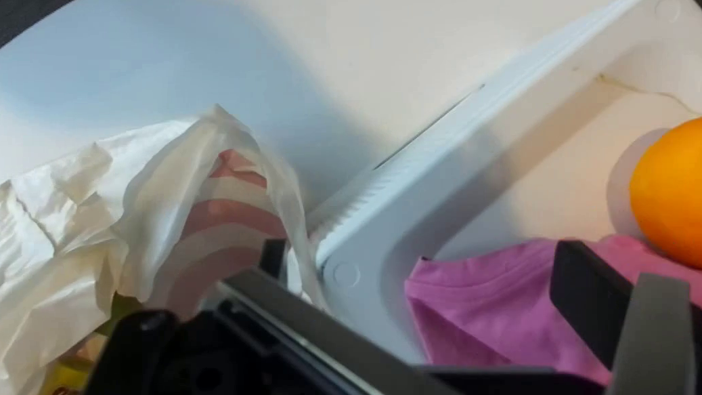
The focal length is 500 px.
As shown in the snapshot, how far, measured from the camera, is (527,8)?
0.433 m

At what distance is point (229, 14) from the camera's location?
0.408 metres

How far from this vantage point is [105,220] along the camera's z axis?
0.275 metres

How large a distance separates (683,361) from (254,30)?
15.25 inches

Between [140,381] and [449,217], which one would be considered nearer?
[140,381]

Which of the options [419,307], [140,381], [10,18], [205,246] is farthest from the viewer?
[10,18]

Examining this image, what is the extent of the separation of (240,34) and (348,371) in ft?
1.238

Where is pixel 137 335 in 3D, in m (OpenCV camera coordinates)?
(-0.042, 0.027, 0.096)

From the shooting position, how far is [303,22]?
1.361 ft

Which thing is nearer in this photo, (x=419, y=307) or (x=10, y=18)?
(x=419, y=307)

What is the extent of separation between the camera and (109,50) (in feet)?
1.301

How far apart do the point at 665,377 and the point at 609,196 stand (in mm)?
221

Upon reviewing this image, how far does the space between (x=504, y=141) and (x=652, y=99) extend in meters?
0.091

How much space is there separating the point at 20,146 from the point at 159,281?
157mm

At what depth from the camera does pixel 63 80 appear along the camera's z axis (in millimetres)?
392

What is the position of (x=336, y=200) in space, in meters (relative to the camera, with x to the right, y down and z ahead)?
(-0.011, 0.002, 0.372)

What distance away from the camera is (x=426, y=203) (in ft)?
0.866

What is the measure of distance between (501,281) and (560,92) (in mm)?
111

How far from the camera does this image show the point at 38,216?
268 mm

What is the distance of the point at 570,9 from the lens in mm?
436

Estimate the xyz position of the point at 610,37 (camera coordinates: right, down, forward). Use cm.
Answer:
(14.3, -8.8, 27.9)

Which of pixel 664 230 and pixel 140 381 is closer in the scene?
pixel 140 381

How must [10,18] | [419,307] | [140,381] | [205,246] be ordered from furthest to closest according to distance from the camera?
[10,18], [205,246], [419,307], [140,381]
